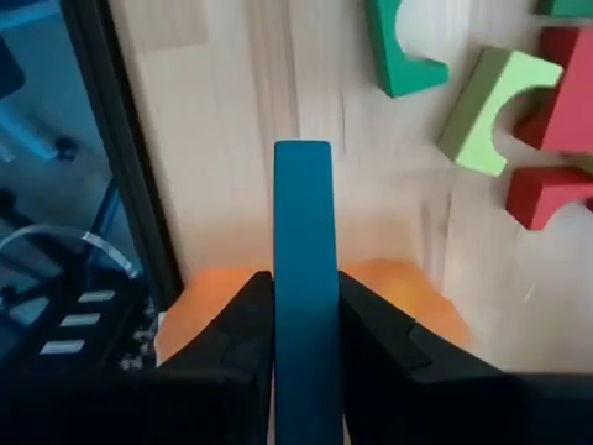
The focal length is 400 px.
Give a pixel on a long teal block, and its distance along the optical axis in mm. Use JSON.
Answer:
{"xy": [303, 258], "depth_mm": 87}

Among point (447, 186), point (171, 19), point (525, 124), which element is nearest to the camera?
point (171, 19)

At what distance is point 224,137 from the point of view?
0.807 ft

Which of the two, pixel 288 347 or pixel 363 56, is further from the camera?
pixel 363 56

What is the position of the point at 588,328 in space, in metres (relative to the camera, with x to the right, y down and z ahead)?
(0.222, 0.081, 0.321)

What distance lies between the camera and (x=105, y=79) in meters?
0.222

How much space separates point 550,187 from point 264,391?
0.743 ft

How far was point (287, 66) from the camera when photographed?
22.7 centimetres

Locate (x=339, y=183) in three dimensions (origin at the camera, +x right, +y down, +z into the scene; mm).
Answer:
(27, -25, 262)

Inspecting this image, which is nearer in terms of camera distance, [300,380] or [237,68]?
[300,380]

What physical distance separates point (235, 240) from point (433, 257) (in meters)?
0.139

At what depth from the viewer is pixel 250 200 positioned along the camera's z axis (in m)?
0.266

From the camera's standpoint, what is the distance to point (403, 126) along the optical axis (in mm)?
245

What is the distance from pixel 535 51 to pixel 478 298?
6.65 inches

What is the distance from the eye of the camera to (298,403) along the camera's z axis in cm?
7.7

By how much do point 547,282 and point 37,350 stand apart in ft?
1.570

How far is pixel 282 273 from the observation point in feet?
0.280

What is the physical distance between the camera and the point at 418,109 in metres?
0.240

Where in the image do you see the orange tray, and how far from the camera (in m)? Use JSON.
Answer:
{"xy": [414, 297], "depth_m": 0.255}
